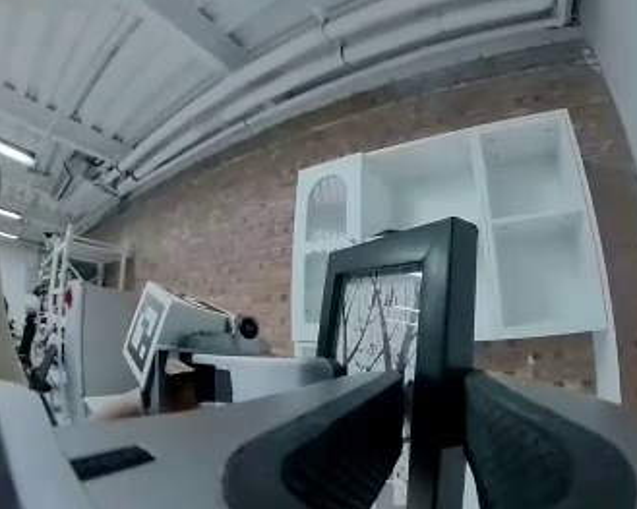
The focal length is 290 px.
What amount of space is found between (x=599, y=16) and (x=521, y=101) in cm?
53.1

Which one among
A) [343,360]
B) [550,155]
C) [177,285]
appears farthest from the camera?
[177,285]

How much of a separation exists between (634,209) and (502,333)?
0.727 meters

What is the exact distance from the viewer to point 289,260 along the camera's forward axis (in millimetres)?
1625

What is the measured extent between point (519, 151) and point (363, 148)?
0.818m

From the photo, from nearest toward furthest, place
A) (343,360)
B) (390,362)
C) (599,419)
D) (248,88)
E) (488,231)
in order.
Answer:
(599,419) < (390,362) < (343,360) < (488,231) < (248,88)

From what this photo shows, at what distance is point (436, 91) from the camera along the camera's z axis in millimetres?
1231

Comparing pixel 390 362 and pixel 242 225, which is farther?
pixel 242 225

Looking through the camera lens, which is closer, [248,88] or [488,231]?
[488,231]

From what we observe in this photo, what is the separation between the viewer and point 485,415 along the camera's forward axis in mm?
82

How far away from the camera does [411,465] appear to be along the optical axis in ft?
0.342

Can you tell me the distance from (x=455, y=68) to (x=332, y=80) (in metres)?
0.674

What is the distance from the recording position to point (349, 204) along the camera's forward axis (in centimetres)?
100.6

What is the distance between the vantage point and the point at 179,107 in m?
2.379

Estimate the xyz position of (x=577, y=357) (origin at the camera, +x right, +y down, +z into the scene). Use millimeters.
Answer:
(849, 394, 710)

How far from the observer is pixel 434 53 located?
1.131 meters

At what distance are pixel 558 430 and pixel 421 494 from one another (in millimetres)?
76

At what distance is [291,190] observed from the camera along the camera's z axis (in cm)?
171.8

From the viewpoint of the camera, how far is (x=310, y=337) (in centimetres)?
103.0

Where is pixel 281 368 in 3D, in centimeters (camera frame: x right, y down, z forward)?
(-2.2, 6.1, 16.3)

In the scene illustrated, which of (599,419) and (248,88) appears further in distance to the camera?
(248,88)

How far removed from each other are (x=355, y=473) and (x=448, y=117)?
141.5 cm

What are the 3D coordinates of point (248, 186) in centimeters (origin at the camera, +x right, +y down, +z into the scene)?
(-47.1, -43.5, 199.5)
